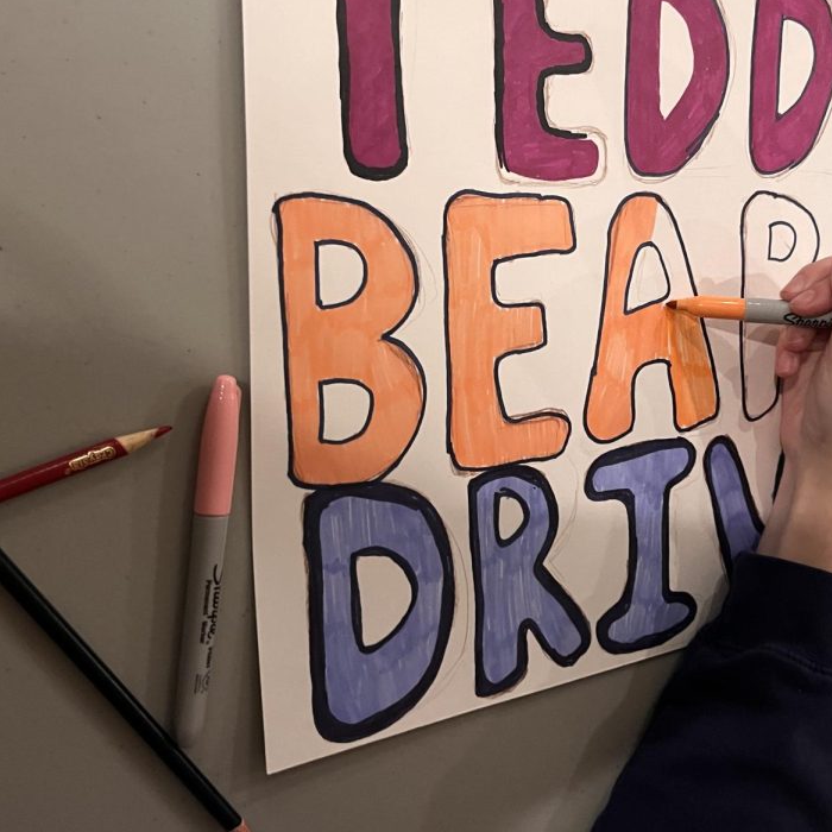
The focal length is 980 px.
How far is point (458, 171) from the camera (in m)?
0.398
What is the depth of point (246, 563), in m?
0.378
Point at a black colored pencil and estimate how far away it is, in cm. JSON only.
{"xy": [99, 675], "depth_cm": 35.2}
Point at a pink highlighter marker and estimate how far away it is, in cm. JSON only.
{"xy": [208, 556], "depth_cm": 36.0}
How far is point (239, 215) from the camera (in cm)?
36.5
